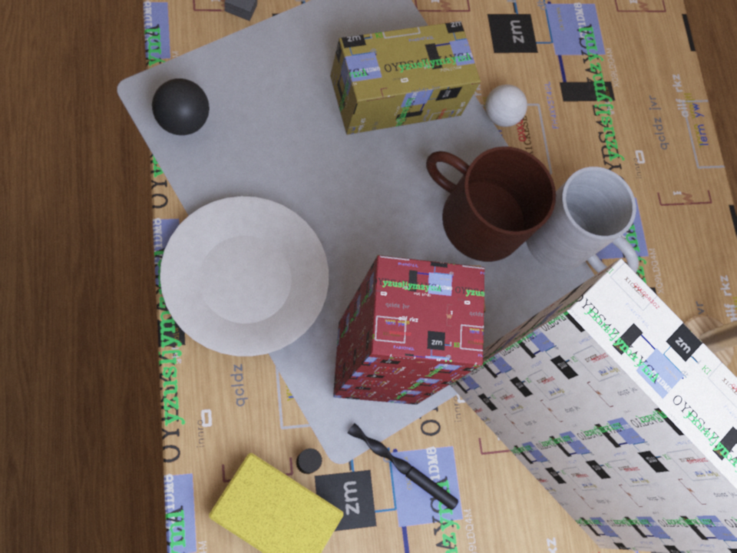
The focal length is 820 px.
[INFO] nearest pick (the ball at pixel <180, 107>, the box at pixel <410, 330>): the box
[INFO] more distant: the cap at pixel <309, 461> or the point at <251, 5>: the point at <251, 5>
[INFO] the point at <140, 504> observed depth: 143.4 centimetres
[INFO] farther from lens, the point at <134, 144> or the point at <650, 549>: the point at <134, 144>
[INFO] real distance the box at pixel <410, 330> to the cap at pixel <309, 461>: 19.6 centimetres
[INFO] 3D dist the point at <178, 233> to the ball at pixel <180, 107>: 11.3 centimetres
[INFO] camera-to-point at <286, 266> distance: 75.4 centimetres
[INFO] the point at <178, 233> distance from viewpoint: 73.0 centimetres
